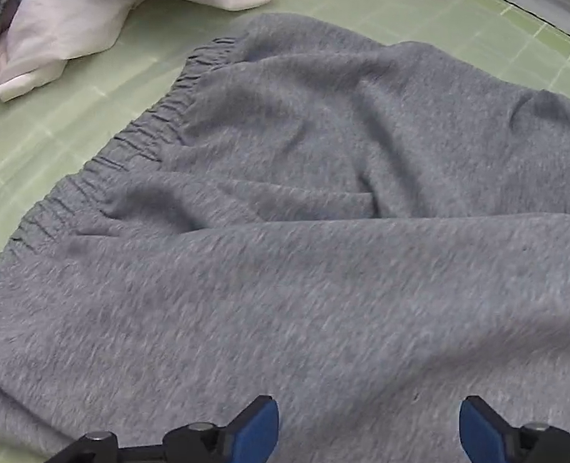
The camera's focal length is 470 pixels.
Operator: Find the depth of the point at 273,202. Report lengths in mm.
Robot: 233
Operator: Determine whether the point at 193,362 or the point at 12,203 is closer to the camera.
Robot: point at 193,362
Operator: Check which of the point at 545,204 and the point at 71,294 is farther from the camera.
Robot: point at 545,204
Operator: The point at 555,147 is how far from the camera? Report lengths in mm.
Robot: 280
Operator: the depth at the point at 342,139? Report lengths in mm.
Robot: 278
